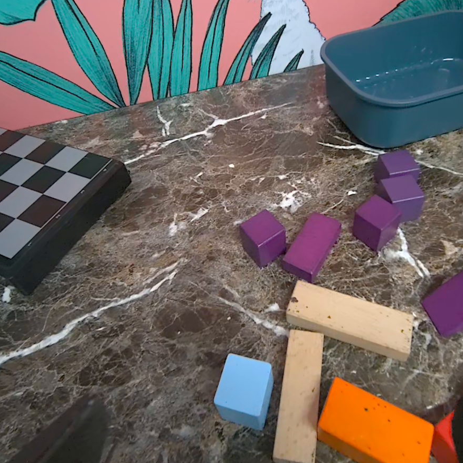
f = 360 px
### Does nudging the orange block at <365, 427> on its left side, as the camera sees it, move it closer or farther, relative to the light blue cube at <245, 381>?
Farther.

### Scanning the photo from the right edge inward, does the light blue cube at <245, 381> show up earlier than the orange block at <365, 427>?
No.

